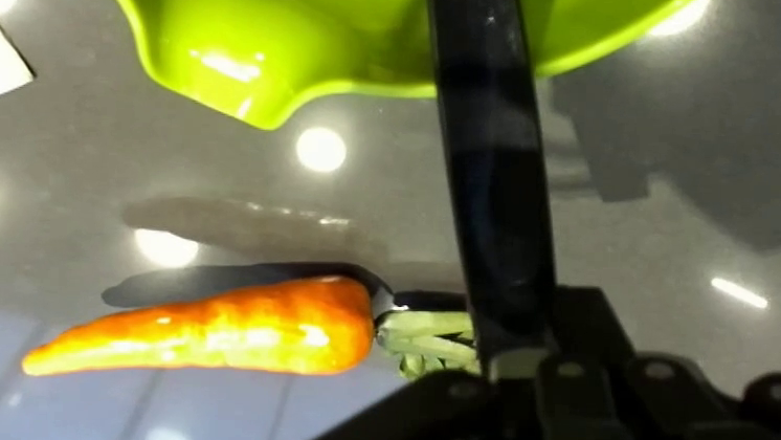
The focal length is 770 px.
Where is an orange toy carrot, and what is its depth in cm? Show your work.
Position in the image: (293, 327)
Edge pixels: (78, 326), (373, 325)
Span in the image = sqrt((373 - 78)^2 + (326 - 325)^2) = 295 px
Physical span ≈ 11.7 cm
Distance = focal length * physical span / span in the image = 770 * 11.7 / 295 = 30.5 cm
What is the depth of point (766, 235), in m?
0.301
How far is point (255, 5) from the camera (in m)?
0.187
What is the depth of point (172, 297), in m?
0.356
